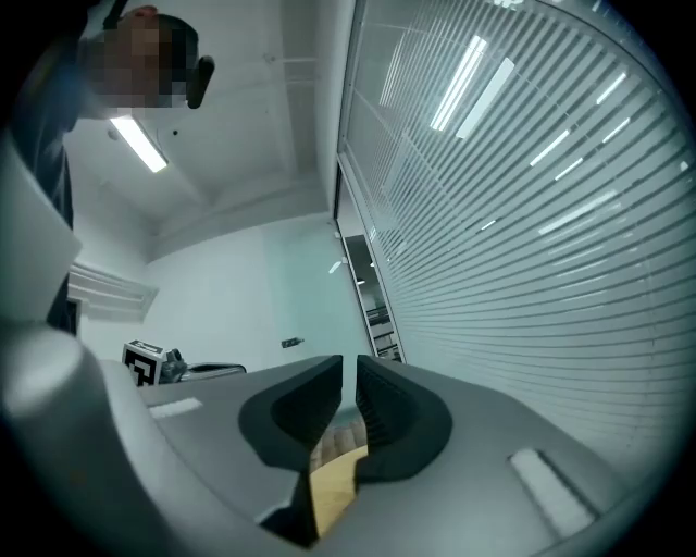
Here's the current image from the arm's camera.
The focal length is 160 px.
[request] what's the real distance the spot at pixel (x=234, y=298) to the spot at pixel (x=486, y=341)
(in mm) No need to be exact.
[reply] 2185 millimeters
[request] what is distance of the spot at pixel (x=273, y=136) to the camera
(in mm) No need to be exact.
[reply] 1666 millimeters
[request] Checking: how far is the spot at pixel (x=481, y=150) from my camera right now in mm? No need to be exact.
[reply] 268 millimeters
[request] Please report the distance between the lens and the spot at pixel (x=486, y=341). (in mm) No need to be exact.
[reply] 375 millimeters
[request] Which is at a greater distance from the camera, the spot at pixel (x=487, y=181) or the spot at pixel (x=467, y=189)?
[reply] the spot at pixel (x=467, y=189)
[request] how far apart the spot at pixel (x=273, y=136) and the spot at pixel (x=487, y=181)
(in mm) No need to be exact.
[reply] 2507 millimeters
